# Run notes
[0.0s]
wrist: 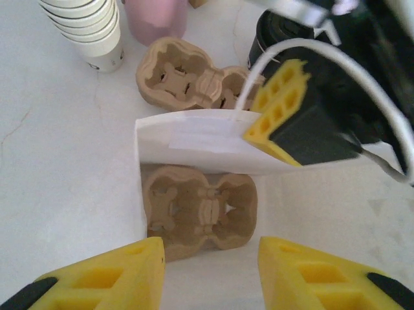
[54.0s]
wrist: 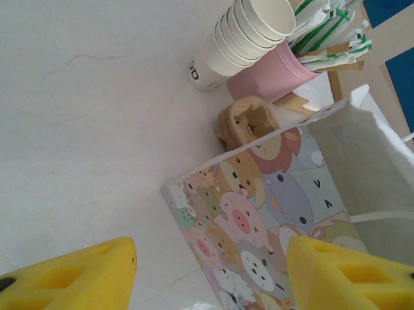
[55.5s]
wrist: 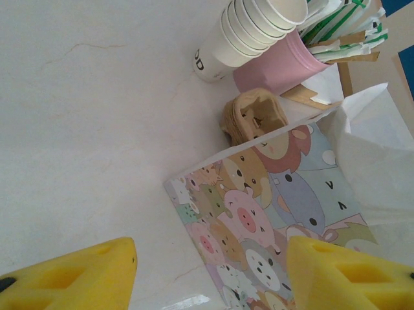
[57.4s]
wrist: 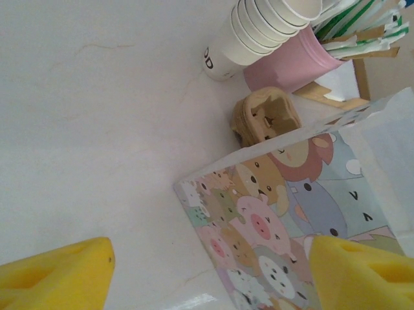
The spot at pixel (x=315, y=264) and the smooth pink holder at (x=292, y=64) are 38.3 cm apart.
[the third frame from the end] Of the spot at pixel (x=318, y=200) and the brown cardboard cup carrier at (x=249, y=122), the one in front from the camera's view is the spot at pixel (x=318, y=200).
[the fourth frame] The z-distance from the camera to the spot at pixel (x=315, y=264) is 9.0 cm.
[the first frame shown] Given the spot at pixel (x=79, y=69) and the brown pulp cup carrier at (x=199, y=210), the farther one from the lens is the spot at pixel (x=79, y=69).
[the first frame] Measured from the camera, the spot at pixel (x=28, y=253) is 38.1 cm away.
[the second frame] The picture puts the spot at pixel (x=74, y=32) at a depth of 38.1 cm.
